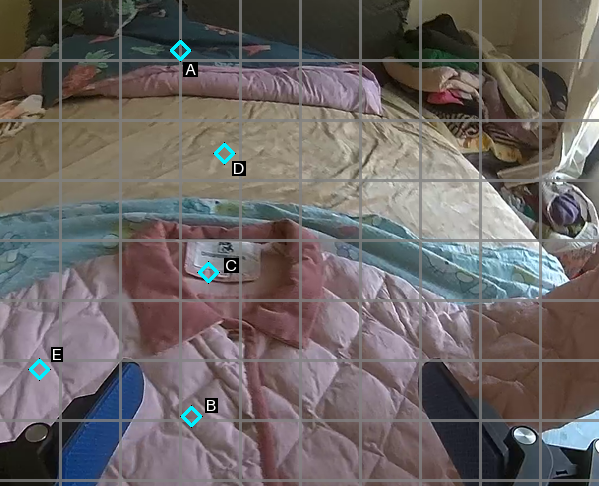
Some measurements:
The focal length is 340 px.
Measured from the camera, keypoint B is 24.7 cm away.
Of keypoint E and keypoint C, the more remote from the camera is keypoint C.
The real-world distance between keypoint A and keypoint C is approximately 96.2 cm.
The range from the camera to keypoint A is 96.9 cm.
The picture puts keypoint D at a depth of 68.1 cm.
